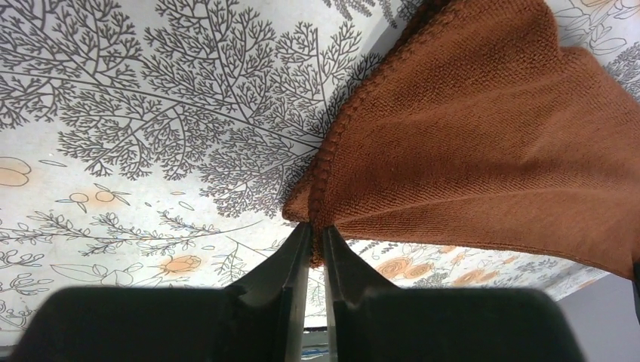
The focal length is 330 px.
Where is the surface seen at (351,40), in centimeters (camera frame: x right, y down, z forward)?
(1.1, -5.2, 11.7)

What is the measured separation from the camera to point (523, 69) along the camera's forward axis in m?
0.136

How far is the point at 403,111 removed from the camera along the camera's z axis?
0.462 ft

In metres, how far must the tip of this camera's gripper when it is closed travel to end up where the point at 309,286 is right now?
0.130

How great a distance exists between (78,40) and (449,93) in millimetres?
133

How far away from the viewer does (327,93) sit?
131 mm

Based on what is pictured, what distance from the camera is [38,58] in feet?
0.304

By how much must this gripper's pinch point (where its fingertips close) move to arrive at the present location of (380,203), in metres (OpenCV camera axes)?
(0.032, -0.010, 0.012)

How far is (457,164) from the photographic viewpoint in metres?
0.174

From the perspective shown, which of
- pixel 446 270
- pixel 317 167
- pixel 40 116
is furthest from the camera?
pixel 446 270

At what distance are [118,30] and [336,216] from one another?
0.106m

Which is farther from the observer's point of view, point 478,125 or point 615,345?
point 615,345

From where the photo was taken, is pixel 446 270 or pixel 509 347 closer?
pixel 509 347

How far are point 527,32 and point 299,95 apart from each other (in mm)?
94

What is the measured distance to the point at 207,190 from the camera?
0.150m

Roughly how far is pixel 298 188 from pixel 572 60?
137 mm

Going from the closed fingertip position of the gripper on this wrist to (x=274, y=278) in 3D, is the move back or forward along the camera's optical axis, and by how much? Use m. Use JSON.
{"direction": "back", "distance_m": 0.068}

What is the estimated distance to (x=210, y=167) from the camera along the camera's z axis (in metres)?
0.141

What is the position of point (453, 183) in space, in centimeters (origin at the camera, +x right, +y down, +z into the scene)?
(7.1, 0.0, 17.5)

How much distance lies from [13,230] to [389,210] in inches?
6.59

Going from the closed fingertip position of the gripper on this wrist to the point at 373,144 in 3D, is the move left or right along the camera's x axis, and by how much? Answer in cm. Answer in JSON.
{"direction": "right", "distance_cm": 2.7}

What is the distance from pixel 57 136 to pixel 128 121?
0.077 ft

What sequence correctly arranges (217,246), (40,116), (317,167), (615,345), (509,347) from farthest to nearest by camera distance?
(615,345), (217,246), (317,167), (40,116), (509,347)

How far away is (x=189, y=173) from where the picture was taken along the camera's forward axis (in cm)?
14.0

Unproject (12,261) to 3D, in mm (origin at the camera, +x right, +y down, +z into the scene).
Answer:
(-141, 35, 146)

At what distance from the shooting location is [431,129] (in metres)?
0.157

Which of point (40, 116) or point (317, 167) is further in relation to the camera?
point (317, 167)
